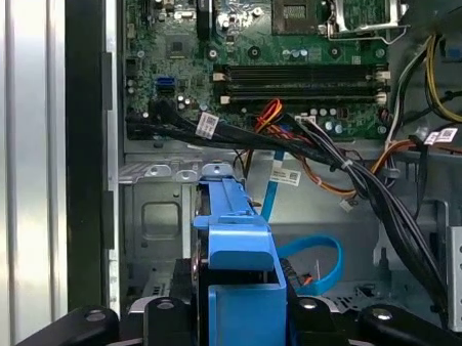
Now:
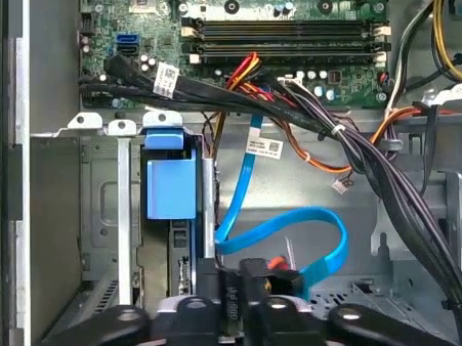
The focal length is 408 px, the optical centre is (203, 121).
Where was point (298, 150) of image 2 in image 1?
[311, 176]
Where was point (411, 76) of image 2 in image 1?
[407, 110]
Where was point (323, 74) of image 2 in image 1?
[332, 111]
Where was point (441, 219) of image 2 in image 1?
[432, 234]
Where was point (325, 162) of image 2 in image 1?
[333, 185]
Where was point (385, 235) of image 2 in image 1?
[385, 250]
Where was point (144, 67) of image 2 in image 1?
[181, 105]
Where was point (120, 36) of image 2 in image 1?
[159, 78]
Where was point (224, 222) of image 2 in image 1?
hidden
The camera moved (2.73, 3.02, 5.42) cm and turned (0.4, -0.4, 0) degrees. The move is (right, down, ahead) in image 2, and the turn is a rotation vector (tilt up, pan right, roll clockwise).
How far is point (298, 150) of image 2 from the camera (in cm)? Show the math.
Match in image 1: (311, 176)
Lens distortion: small
Corrected for the turn = (311, 176) rotated by (-0.4, 0.4, 0) degrees = (314, 179)
Disparity in y = 179 − 150 = 29 px
Pixels from centre = 179 − 121 = 58 px
Depth = (focal length × move down − pixels from centre × move ahead) ÷ disparity = (408 × 3.02 − 58 × 5.42) ÷ 29 = (1232.16 − 314.36) ÷ 29 = 917.8 ÷ 29 = 31.6 cm
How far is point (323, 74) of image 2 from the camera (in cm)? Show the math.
Match in image 1: (332, 111)
Lens distortion: small
Corrected for the turn = (332, 111) rotated by (-0.4, 0.4, 0) degrees = (335, 114)
Disparity in y = 114 − 74 = 40 px
Pixels from centre = 114 − 121 = -7 px
Depth = (focal length × move down − pixels from centre × move ahead) ÷ disparity = (408 × 3.02 − (-7) × 5.42) ÷ 40 = (1232.16 − (-37.94)) ÷ 40 = 1270.1 ÷ 40 = 31.8 cm
